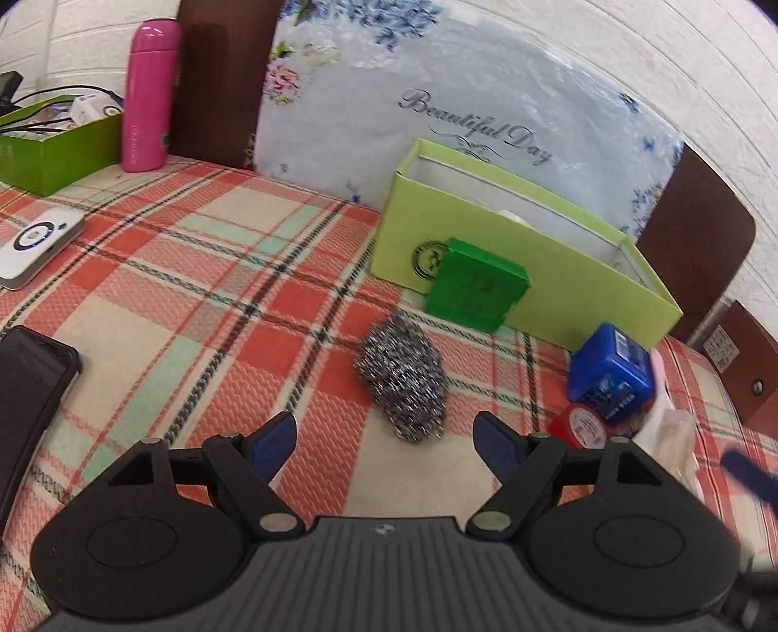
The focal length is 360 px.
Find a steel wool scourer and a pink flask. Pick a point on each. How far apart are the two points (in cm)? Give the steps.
Steel wool scourer: pixel (403, 383), depth ≈ 18.2 cm
Pink flask: pixel (148, 95), depth ≈ 28.4 cm
Offset across the image ≈ 41.0 cm
Depth offset = 28.4 - 18.2 = 10.2 cm
Straight-line distance = √(offset across the image² + depth offset²) = √(41.0² + 10.2²) = 42.2 cm
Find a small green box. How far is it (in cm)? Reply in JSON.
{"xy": [474, 289], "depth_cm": 25.4}
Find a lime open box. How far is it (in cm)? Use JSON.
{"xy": [549, 287], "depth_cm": 26.0}
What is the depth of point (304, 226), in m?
0.315
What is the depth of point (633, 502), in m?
0.056
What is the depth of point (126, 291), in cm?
20.1
